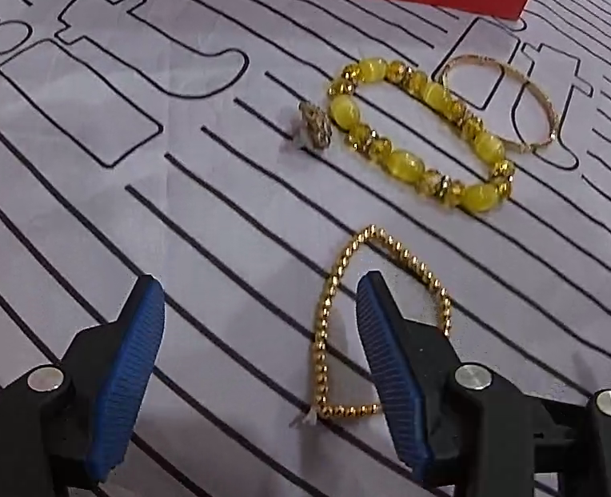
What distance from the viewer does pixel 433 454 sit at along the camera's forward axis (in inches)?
2.86

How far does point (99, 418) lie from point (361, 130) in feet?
0.451

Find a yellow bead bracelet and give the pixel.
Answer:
(417, 132)

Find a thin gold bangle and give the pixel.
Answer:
(501, 99)

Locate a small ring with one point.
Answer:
[315,130]

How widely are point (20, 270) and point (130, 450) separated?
64 millimetres

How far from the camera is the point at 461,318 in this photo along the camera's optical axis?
0.156 metres

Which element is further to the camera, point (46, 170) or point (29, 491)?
point (46, 170)

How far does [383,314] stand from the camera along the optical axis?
10.6 centimetres

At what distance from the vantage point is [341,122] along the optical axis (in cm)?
18.1

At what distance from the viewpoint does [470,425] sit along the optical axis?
3.01 inches

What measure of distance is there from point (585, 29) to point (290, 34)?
0.209m

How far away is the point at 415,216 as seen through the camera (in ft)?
0.561

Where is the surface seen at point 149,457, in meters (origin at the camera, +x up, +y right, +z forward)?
(-0.057, -0.039, 0.118)

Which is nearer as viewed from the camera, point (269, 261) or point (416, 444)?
point (416, 444)

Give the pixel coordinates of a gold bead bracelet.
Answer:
[322,330]

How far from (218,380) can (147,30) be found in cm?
14.9

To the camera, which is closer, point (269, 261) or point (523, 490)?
point (523, 490)

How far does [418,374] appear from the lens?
88mm

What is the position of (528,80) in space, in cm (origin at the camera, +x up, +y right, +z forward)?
(7.9, 11.5, 22.0)

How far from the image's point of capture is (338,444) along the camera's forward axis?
0.427ft
